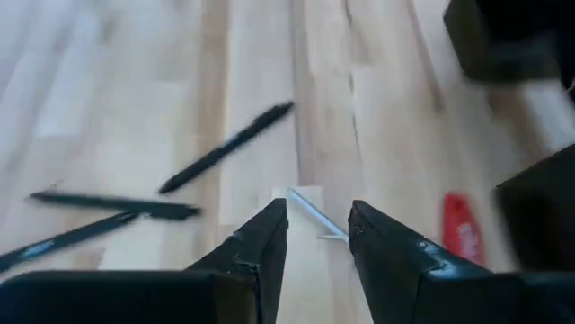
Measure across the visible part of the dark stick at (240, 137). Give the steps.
Physical size ≈ 14.5 cm
Edge pixels: (162, 193), (292, 101)
Size in the image = sqrt((292 - 162)^2 + (193 - 101)^2) = 159 px
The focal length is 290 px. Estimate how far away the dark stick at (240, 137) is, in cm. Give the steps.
Depth = focal length * physical size / size in the image = 290 * 14.5 / 159 = 26.4 cm
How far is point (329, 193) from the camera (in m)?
0.251
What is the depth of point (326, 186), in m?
0.253
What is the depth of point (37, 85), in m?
0.295
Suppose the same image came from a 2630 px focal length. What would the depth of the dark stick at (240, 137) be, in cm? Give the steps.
Depth = focal length * physical size / size in the image = 2630 * 14.5 / 159 = 239.8 cm
